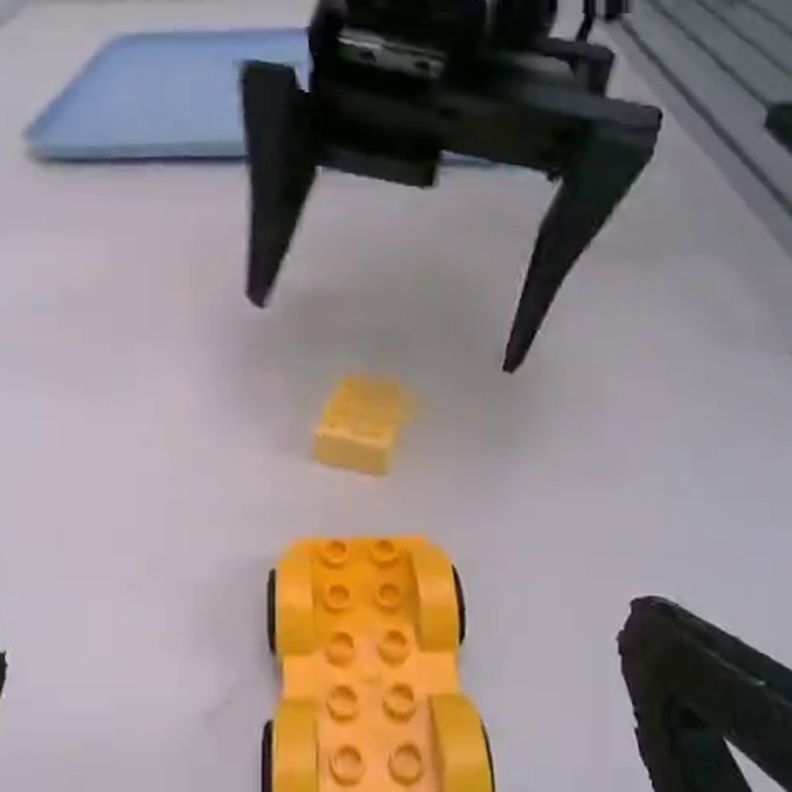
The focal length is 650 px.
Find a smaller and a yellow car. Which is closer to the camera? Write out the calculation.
Smaller: at (367, 411), depth ≈ 27.0 cm
Yellow car: at (373, 716), depth ≈ 18.1 cm
Compare the depths: 18.1 < 27.0
Closer to the camera: yellow car
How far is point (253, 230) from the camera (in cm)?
22.5
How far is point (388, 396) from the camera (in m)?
0.276
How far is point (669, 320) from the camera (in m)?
0.335
